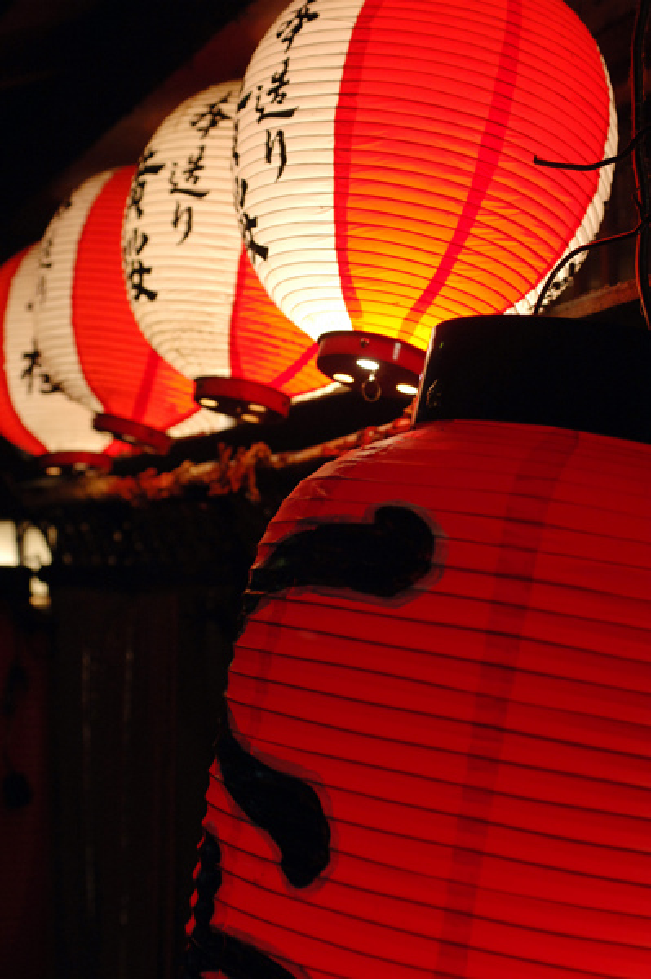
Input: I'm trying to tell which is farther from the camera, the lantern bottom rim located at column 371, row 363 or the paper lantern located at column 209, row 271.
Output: My answer is the paper lantern.
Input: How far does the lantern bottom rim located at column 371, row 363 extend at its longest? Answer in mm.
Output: around 86 mm
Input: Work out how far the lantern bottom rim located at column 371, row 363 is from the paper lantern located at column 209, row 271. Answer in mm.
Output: roughly 253 mm
